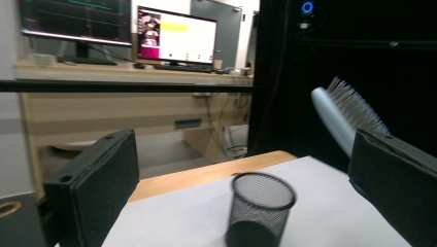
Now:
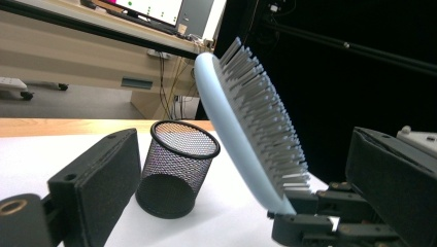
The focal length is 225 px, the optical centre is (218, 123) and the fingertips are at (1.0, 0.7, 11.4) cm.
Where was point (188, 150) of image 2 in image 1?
[266, 202]
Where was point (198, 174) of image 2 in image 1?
[278, 224]
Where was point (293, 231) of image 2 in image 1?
out of view
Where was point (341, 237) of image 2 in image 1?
out of view
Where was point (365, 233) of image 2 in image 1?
out of view
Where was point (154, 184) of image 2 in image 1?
[240, 232]
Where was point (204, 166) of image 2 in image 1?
[283, 216]
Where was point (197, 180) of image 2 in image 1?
[278, 229]
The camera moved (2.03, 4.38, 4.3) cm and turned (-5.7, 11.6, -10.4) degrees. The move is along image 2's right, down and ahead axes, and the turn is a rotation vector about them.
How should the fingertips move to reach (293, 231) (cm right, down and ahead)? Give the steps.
Same point in image 1: out of view, so can't triangulate
Depth ≈ 15.5 cm
Right of the camera = (x − centre x) × depth ÷ focal length = (293 − 218) × 15.5 ÷ 225 = 5.2 cm
Down from the camera = (y − centre y) × depth ÷ focal length = (231 − 123) × 15.5 ÷ 225 = 7.4 cm
Offset = (right, down, depth) − fingertips = (5.2, 7.4, 15.5) − (1.0, 0.7, 11.4) = (4.2, 6.7, 4.1) cm
Is that point where the fingertips would close? no
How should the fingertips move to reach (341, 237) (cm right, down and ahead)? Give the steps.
Same point in image 1: out of view, so can't triangulate
Depth ≈ 15.0 cm
Right of the camera = (x − centre x) × depth ÷ focal length = (341 − 218) × 15.0 ÷ 225 = 8.2 cm
Down from the camera = (y − centre y) × depth ÷ focal length = (237 − 123) × 15.0 ÷ 225 = 7.6 cm
Offset = (right, down, depth) − fingertips = (8.2, 7.6, 15.0) − (1.0, 0.7, 11.4) = (7.2, 6.9, 3.6) cm
Is that point where the fingertips would close? no
